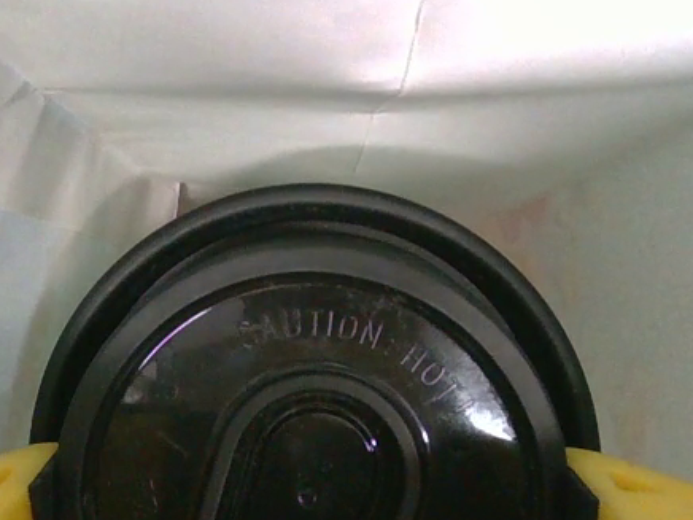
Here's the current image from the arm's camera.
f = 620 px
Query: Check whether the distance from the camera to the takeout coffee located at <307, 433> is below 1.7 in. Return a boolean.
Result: False
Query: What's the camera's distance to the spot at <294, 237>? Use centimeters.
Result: Approximately 8.5 cm
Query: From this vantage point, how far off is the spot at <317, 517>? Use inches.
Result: Approximately 3.2 in
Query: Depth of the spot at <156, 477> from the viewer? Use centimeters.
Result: Approximately 8.1 cm
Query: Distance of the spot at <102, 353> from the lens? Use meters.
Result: Approximately 0.080 m
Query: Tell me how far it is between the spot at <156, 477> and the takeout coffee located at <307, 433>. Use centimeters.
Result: Approximately 2.1 cm
